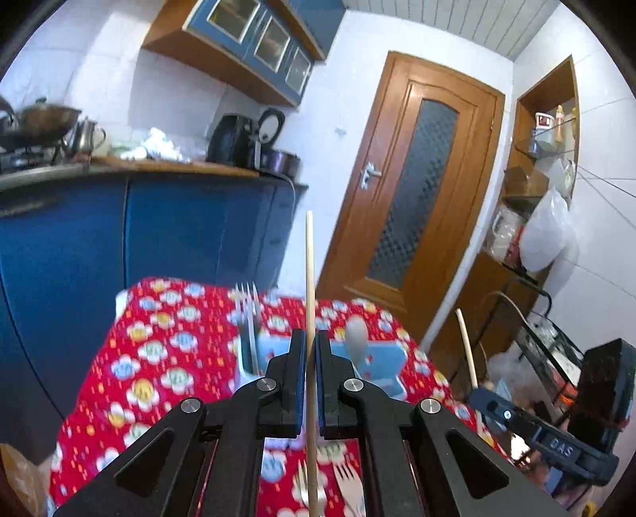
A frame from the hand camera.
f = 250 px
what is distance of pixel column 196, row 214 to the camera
76.1 cm.
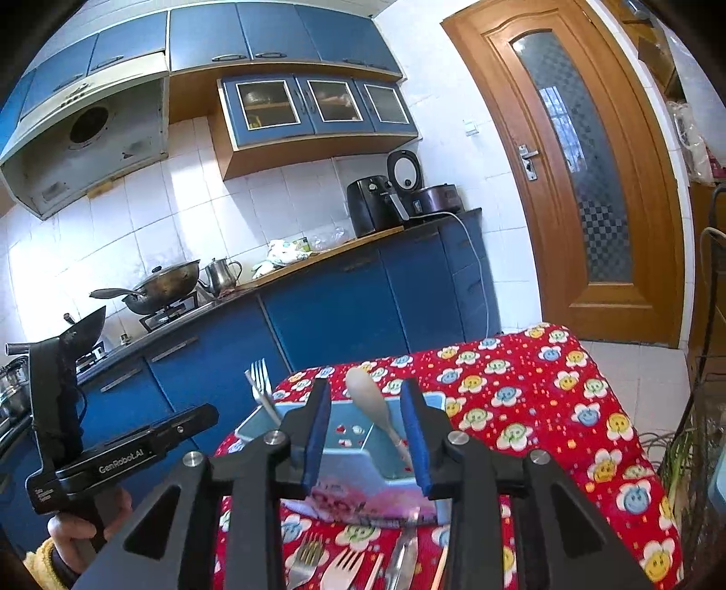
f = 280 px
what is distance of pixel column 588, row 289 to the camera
104.5 cm.
